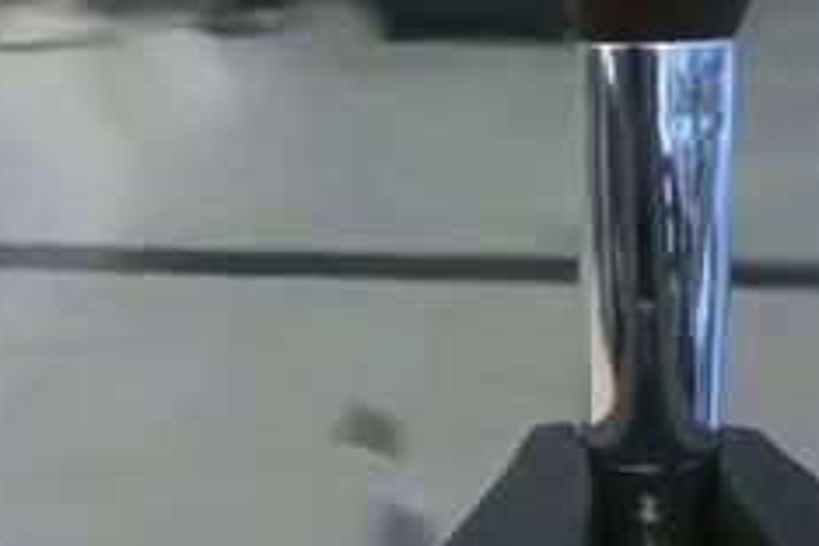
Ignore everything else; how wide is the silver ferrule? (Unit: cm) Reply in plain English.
The silver ferrule has a width of 1.2 cm.

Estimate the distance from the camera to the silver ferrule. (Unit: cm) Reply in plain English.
The distance between the camera and the silver ferrule comes out to 8.9 cm.

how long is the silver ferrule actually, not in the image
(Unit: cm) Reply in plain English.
Taking its longest dimension, the silver ferrule measures about 3.5 cm.

